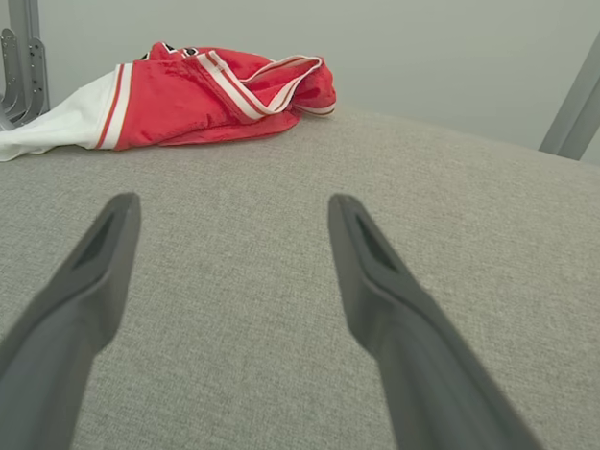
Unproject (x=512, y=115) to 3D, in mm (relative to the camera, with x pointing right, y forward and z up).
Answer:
(317, 754, 168)

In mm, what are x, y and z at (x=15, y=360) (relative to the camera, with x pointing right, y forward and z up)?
(-41, 65, -20)

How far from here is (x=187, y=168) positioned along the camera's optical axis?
0.331 meters

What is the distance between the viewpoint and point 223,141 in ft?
1.217

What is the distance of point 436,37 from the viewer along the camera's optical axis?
703 millimetres

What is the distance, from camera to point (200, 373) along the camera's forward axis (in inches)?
8.52

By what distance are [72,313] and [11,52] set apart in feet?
2.800

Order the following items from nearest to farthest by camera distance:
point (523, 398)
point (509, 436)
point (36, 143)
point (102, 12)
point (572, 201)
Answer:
point (509, 436) → point (523, 398) → point (36, 143) → point (572, 201) → point (102, 12)

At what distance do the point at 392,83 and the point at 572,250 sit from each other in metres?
0.451

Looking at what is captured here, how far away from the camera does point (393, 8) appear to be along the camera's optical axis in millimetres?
686

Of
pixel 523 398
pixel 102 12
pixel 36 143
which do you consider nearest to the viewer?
pixel 523 398

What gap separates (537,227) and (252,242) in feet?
0.729

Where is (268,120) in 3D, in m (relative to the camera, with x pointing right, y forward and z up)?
(-0.026, 0.391, 0.089)

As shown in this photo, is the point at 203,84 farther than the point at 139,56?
No

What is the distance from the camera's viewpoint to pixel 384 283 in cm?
8.9

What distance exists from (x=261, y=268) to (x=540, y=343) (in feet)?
0.512

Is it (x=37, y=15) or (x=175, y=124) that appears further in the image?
(x=37, y=15)

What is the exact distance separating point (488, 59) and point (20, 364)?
2.516ft

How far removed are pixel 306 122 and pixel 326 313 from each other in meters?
0.228

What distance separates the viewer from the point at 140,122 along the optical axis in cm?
33.5

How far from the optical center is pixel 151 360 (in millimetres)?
215

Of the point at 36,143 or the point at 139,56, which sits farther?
the point at 139,56

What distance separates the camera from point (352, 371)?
236 mm
